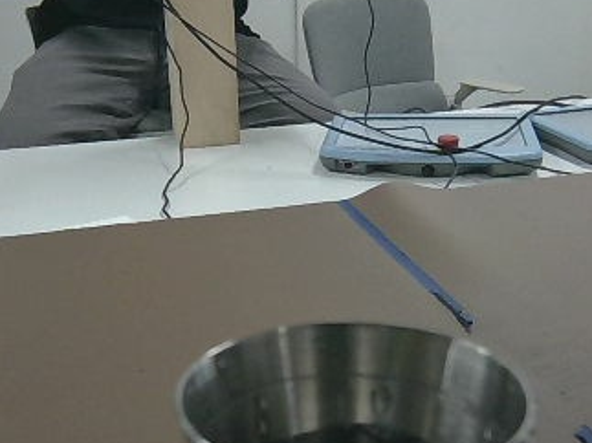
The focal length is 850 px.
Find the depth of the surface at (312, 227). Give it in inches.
26.7 in

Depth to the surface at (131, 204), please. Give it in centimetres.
106.1 cm

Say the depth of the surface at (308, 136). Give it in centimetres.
134.6 cm

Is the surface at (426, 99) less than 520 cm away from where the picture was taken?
yes

